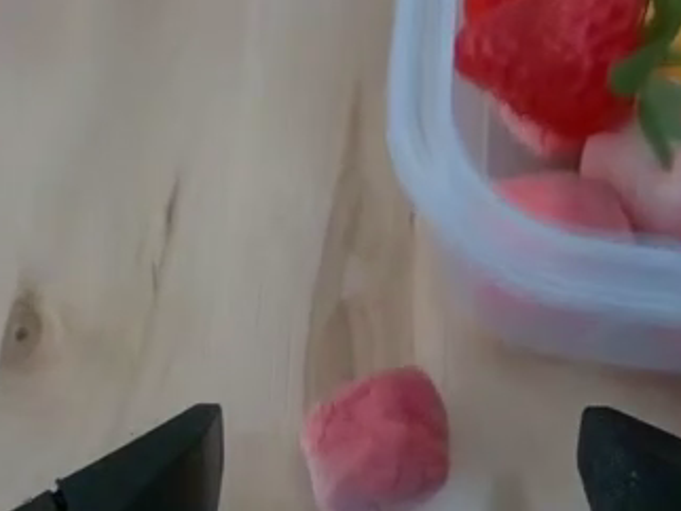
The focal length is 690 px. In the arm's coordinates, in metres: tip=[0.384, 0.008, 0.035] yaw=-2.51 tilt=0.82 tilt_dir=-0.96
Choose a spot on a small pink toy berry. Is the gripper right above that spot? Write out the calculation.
Small pink toy berry: pixel (375, 442)
Spot straight below the gripper: (400, 449)
Error right in the picture ≈ -0.004 m
Error up in the picture ≈ 0.002 m
Picture right, in the arm's axes = (cos(yaw), sin(yaw)) = (cos(-2.51), sin(-2.51)) = (-0.807, -0.590)
Picture up, in the arm's axes = (-sin(yaw), cos(yaw)) = (0.590, -0.807)
Move = error right × picture right + error up × picture up = -0.004 × (-0.807, -0.590) + 0.002 × (0.590, -0.807) = (0.004, 0.001) m
Goal = tip + move = (0.384, 0.008) + (0.004, 0.001) = (0.388, 0.009) m
Length of the move = √(0.004² + 0.001²) = 0.004 m
Lined up (within 0.02 m)? 0.004 < 0.02, so yes
